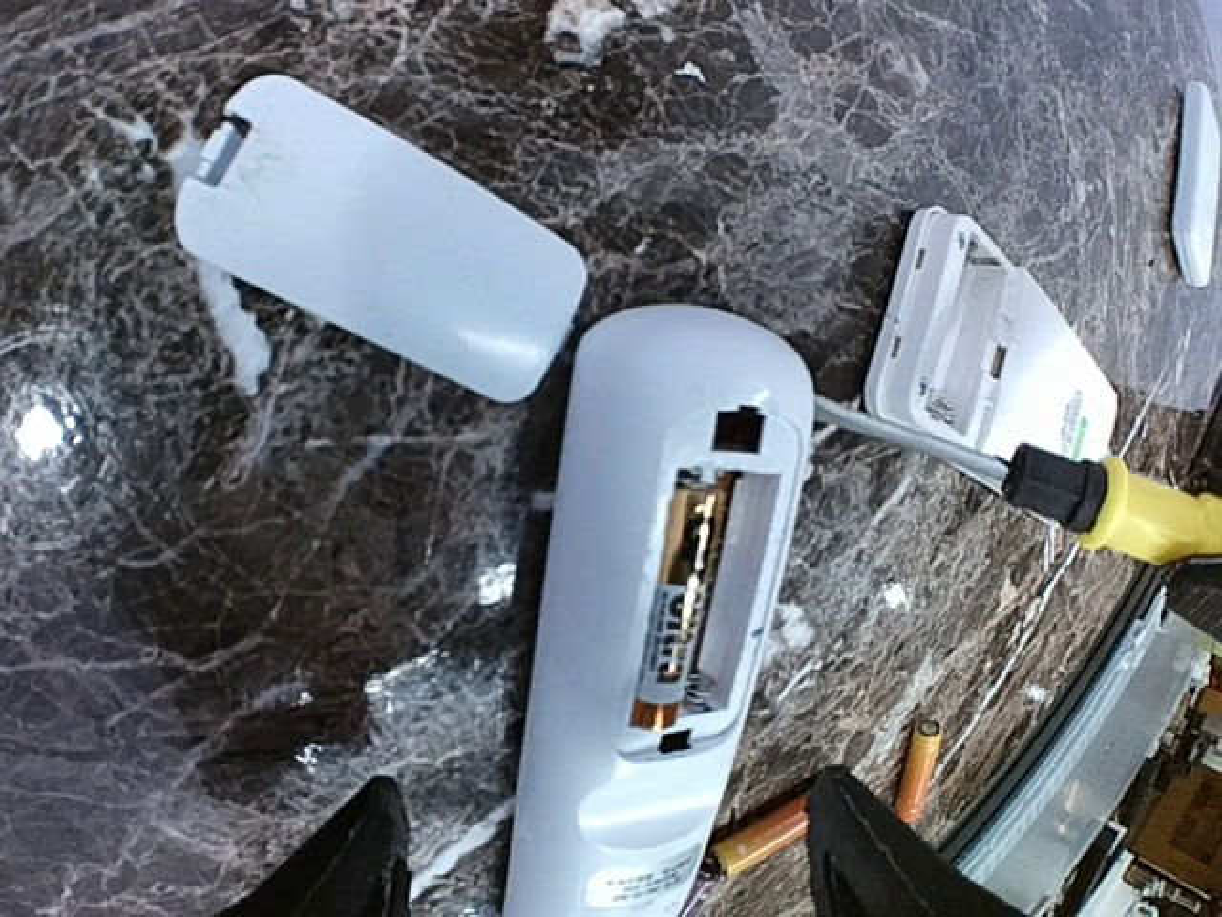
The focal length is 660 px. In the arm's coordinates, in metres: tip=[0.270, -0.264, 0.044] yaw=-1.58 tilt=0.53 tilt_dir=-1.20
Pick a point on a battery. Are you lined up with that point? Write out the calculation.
Battery: pixel (701, 501)
Going straight down, the gripper lands at: (572, 763)
Offset right in the picture ≈ 0.021 m
Offset up in the picture ≈ 0.045 m
Picture right, in the arm's axes = (cos(yaw), sin(yaw)) = (cos(-1.58), sin(-1.58)) = (-0.009, -1.000)
Picture up, in the arm's axes = (-sin(yaw), cos(yaw)) = (1.000, -0.009)
Move = offset right × picture right + offset up × picture up = 0.021 × (-0.009, -1.000) + 0.045 × (1.000, -0.009) = (0.045, -0.021) m
Goal = tip + move = (0.270, -0.264) + (0.045, -0.021) = (0.315, -0.285) m
Length of the move = √(0.045² + (-0.021)²) = 0.050 m
Lined up (within 0.02 m)? 0.050 ≥ 0.02, so no
